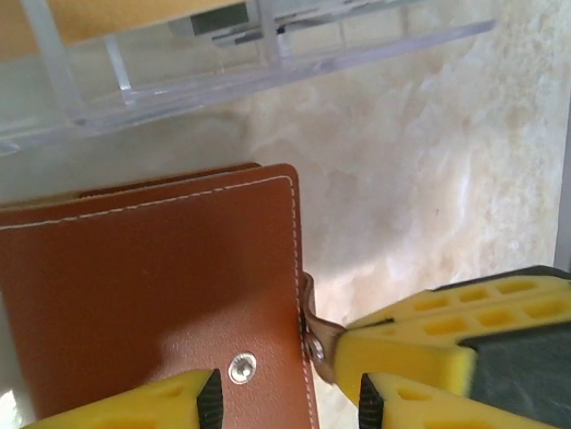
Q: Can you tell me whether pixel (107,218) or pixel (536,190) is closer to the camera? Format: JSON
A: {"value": "pixel (107,218)"}
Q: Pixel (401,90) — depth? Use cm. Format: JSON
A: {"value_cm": 19.9}
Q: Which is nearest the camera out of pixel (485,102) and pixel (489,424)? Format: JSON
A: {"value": "pixel (489,424)"}
